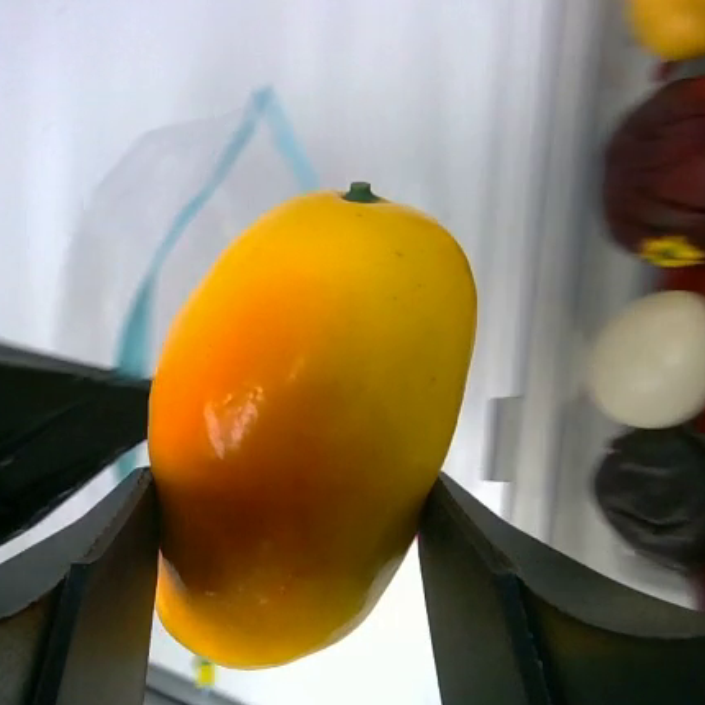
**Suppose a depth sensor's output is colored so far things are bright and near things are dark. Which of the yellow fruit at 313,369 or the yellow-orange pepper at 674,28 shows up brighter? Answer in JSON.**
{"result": "the yellow-orange pepper"}

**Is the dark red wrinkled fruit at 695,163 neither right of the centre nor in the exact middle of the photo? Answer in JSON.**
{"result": "no"}

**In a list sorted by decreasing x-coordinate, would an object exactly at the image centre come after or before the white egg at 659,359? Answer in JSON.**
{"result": "after"}

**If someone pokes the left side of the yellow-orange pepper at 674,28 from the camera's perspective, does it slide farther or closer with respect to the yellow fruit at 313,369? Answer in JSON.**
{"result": "farther"}

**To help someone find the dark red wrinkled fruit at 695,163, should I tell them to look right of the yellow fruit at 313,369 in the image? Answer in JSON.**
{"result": "yes"}

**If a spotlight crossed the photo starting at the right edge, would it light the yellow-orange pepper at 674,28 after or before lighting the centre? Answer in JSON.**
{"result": "before"}

